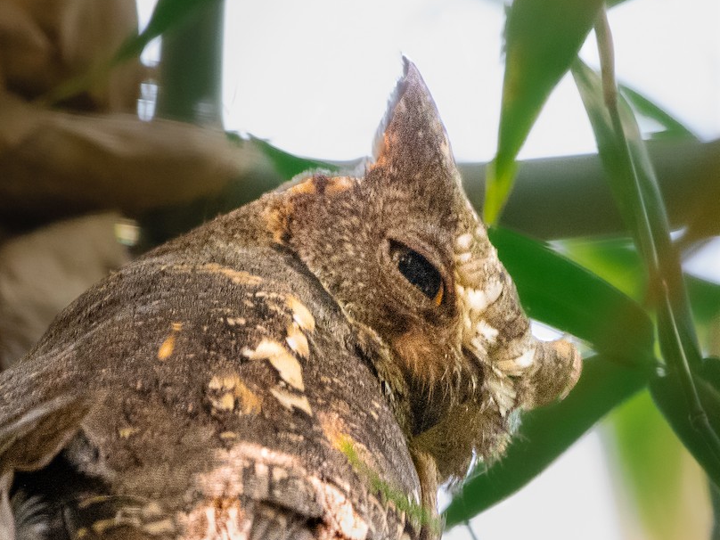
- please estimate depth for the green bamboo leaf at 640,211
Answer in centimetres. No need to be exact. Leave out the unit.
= 35
